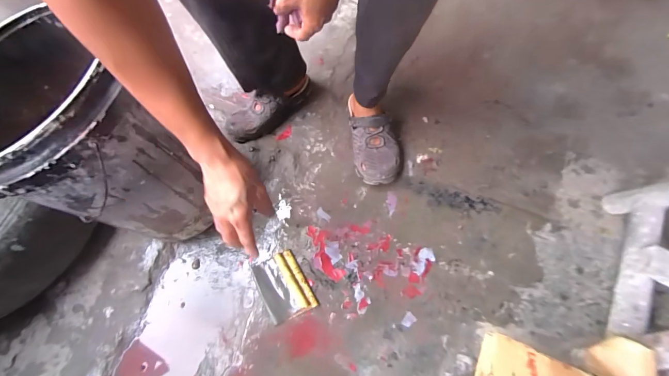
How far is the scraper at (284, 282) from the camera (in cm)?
68.7
